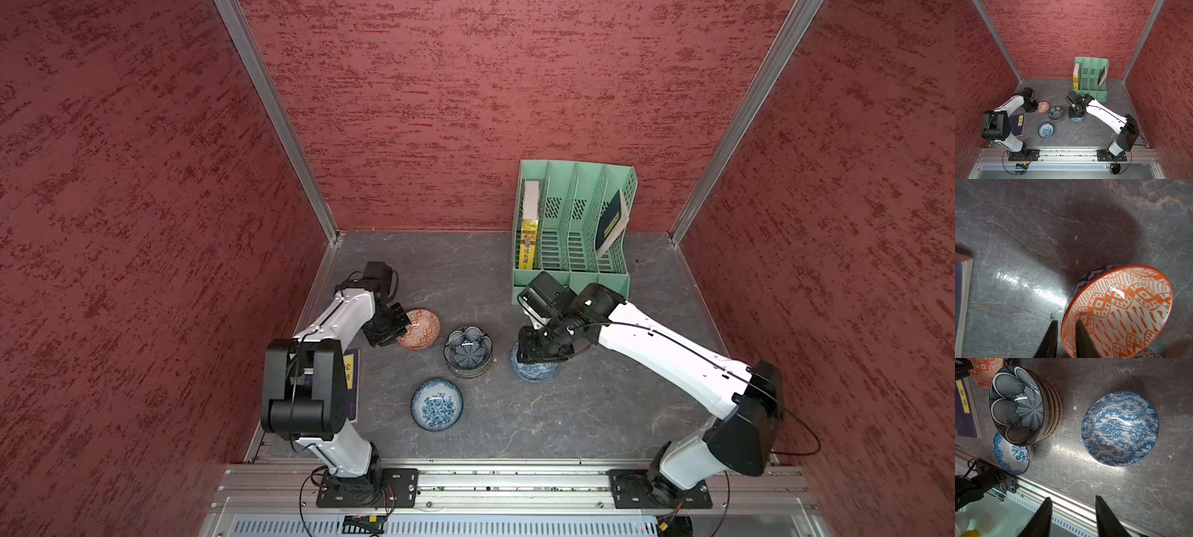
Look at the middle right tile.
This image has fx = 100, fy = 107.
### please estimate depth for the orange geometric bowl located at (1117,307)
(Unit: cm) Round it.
15 cm, roughly.

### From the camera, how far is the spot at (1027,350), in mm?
165 mm from the camera.

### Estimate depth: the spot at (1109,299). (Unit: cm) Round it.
That's 15 cm.

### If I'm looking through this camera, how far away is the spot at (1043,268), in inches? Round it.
Maybe 5 in.

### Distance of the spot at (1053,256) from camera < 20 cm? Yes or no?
Yes

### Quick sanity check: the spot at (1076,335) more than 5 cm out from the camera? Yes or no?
Yes

